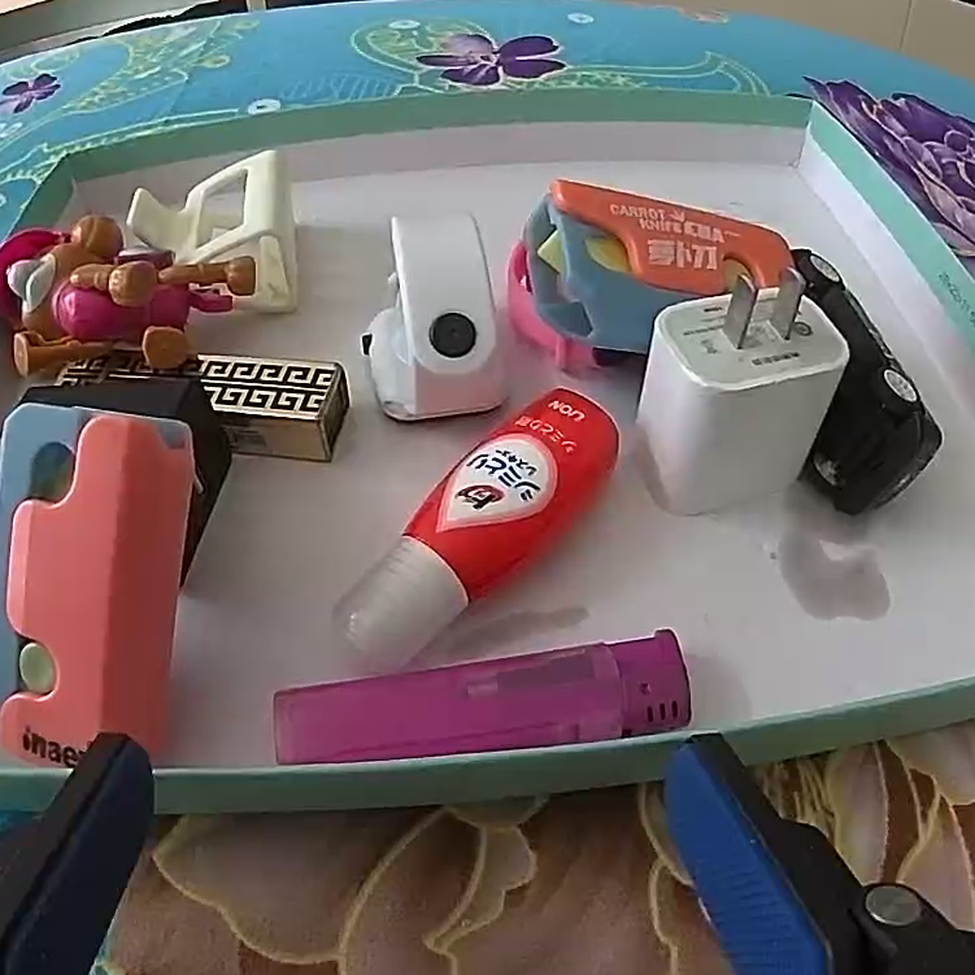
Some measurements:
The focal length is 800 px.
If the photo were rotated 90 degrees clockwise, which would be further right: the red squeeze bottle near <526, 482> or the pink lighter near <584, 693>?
The red squeeze bottle
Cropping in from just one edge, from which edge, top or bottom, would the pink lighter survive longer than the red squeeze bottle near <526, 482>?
Top
